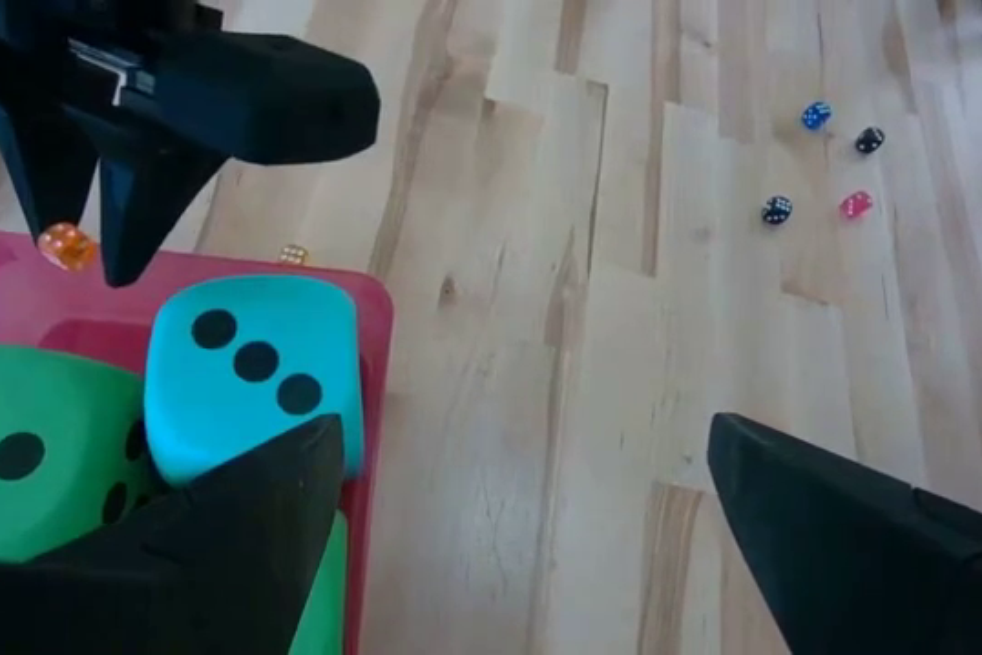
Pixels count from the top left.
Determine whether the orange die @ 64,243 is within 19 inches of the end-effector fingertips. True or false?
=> true
